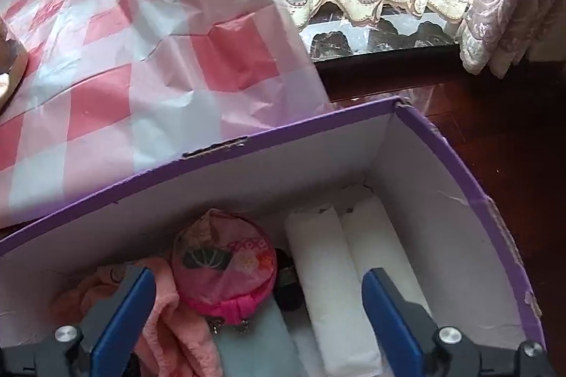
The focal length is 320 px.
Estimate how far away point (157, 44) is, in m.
0.214
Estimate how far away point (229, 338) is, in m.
0.207
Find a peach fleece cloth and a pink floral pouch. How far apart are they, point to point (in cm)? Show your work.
Peach fleece cloth: at (175, 348), depth ≈ 19.9 cm
Pink floral pouch: at (224, 262), depth ≈ 20.3 cm
Offset in the image plane ≈ 7.5 cm
Depth offset = 20.3 − 19.9 = 0.4 cm
Straight-line distance = √(offset in the image plane² + depth offset²) = √(7.5² + 0.4²) = 7.5 cm
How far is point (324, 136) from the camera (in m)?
0.184
